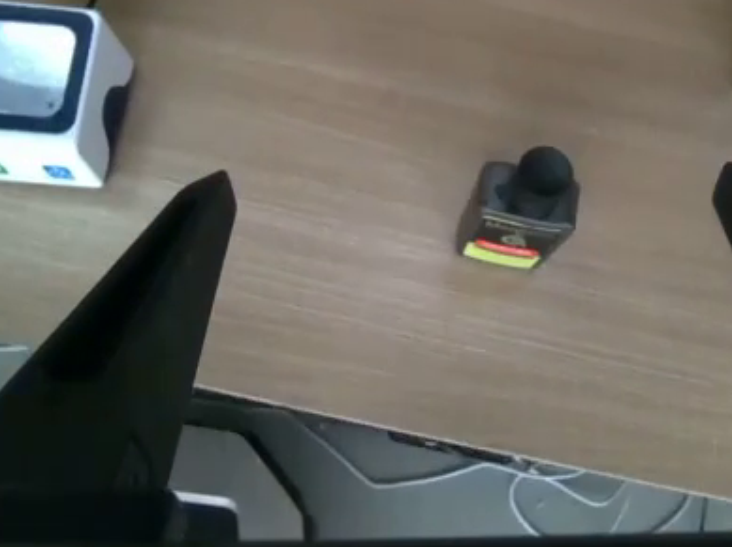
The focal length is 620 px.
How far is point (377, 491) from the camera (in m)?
1.044
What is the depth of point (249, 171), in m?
0.471
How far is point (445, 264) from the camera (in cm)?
46.2
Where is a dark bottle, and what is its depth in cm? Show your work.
Pixel: (520, 217)
Edge pixels: (472, 194), (577, 218)
Span in the image = sqrt((577 - 472)^2 + (218 - 194)^2) = 108 px
Physical span: about 6.6 cm
Distance from the camera = focal length * physical span / span in the image = 620 * 6.6 / 108 = 37.9 cm
